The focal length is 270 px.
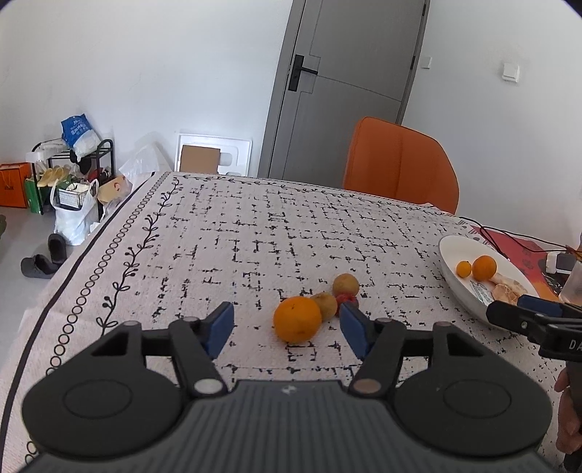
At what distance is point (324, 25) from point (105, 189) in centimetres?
165.8

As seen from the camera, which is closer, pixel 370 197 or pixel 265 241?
pixel 265 241

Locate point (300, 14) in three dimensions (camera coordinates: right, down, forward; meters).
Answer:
(0.068, -1.342, 1.171)

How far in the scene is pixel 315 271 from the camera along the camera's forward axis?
0.290 metres

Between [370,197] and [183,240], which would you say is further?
[370,197]

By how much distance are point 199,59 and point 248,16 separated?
39.3 centimetres

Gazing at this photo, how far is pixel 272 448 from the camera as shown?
0.041 meters

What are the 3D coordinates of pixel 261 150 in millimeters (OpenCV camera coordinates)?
(-175, -583, 1641)

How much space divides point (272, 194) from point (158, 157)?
1272 mm

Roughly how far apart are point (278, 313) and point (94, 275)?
0.184 m

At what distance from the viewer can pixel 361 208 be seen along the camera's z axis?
1.583 ft

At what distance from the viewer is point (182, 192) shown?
15.46 inches

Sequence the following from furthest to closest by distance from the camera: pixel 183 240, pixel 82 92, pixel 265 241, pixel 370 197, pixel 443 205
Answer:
1. pixel 82 92
2. pixel 443 205
3. pixel 370 197
4. pixel 265 241
5. pixel 183 240

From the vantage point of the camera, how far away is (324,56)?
4.418ft

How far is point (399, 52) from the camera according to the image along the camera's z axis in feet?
4.427

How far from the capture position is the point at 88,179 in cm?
134.0

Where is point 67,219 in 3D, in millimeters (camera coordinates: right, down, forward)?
(-1270, -135, 1164)

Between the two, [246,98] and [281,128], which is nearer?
[246,98]

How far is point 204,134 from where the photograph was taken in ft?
5.013

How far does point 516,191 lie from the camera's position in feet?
2.587

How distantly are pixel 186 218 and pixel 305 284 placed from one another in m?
0.180

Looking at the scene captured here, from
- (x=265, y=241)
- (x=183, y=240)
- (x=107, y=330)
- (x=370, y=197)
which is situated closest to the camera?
(x=107, y=330)

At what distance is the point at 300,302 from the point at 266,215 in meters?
0.196
